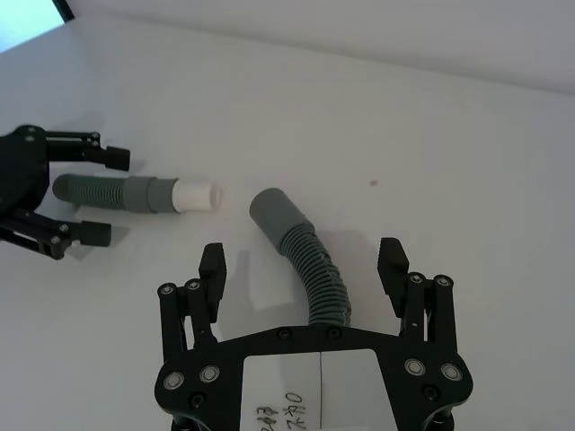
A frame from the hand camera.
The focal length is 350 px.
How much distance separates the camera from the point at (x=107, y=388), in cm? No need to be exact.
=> roughly 19 cm
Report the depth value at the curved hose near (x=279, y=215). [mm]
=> roughly 205 mm
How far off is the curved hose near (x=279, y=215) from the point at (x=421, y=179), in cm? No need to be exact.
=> roughly 10 cm
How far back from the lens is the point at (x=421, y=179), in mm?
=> roughly 237 mm
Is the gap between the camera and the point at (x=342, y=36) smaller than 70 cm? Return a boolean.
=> true
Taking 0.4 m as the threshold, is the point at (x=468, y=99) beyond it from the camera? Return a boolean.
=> false
